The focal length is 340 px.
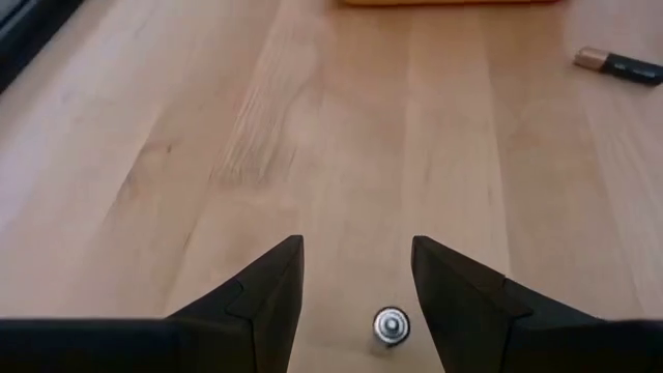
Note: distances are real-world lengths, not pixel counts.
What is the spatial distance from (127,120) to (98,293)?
102mm

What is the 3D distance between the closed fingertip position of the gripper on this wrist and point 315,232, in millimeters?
50

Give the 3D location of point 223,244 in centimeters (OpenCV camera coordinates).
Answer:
(-5.1, 2.5, 15.5)

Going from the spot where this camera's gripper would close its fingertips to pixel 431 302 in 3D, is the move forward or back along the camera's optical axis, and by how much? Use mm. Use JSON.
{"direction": "back", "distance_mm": 19}

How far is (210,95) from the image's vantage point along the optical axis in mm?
204

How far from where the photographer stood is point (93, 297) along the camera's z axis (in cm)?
14.6

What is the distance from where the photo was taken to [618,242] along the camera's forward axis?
14.6cm

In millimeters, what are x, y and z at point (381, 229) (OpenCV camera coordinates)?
(22, 18, 155)

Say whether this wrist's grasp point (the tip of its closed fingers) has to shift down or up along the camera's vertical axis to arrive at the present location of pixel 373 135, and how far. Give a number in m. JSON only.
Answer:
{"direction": "up", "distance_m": 0.049}

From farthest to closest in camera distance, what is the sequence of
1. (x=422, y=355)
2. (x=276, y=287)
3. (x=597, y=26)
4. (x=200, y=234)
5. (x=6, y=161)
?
1. (x=597, y=26)
2. (x=6, y=161)
3. (x=200, y=234)
4. (x=422, y=355)
5. (x=276, y=287)

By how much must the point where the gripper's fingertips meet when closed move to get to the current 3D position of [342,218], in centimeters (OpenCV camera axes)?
(-0.6, -0.6, 4.9)

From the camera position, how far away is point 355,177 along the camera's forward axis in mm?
169

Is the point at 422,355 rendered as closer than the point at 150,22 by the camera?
Yes

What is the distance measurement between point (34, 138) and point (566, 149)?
29.6 cm

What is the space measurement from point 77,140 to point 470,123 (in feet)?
0.734

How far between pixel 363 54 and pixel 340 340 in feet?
0.553

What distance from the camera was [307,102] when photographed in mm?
197

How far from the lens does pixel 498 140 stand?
0.176 metres

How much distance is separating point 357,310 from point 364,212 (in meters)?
0.044

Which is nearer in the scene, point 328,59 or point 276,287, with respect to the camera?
point 276,287

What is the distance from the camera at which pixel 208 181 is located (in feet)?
0.567

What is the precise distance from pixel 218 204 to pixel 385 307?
3.66 inches

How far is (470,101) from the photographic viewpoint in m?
0.191

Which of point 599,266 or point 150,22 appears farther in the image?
point 150,22

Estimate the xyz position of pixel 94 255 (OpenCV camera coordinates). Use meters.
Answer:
(-0.112, 0.031, 0.156)

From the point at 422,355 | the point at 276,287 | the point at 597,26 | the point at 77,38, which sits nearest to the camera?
the point at 276,287

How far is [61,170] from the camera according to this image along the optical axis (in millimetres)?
182
